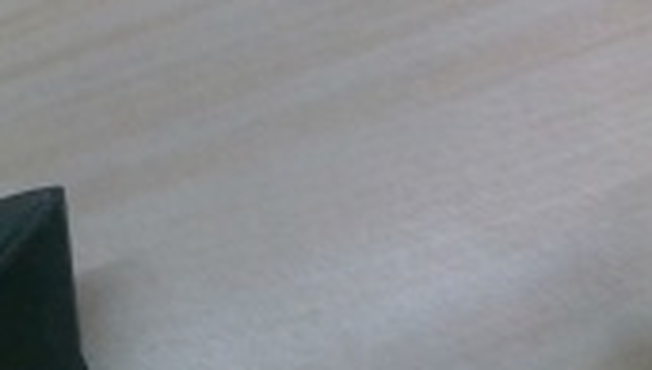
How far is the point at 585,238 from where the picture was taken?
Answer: 11.7 centimeters, roughly.
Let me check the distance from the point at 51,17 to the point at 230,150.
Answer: That's roughly 3.7 centimeters.
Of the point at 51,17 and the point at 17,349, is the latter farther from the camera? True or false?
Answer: False
